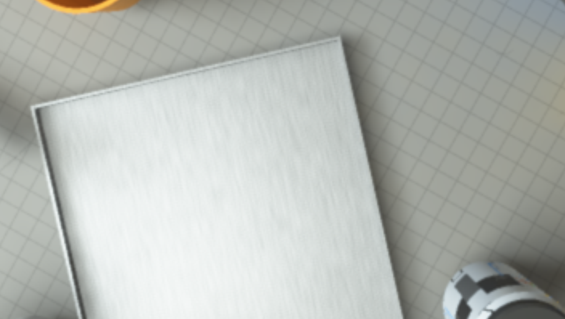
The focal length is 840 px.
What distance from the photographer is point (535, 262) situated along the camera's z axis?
0.618 meters

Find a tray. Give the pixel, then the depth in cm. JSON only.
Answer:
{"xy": [222, 234], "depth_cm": 62.4}

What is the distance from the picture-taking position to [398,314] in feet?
2.024

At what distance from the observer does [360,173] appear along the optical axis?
0.618m

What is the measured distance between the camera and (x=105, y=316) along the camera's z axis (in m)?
0.631
